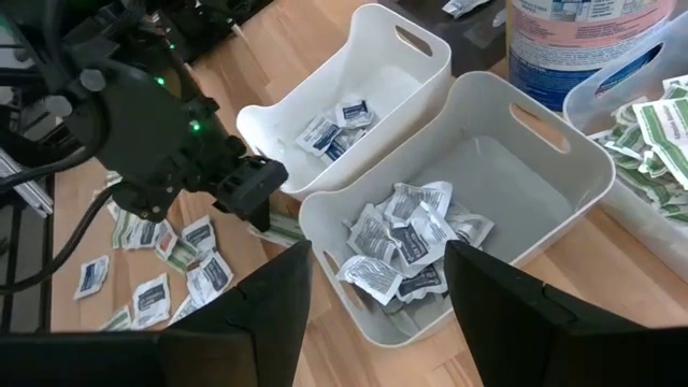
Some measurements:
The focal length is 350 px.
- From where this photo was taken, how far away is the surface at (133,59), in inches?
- Depth: 9.4in.
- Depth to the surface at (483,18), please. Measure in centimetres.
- 39.3cm, roughly.
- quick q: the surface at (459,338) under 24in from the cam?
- Yep
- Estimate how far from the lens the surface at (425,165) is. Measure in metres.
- Roughly 0.325m from the viewpoint.
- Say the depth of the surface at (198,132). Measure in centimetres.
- The camera is 25.0cm from the surface at (198,132).
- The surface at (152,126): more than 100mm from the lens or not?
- Yep
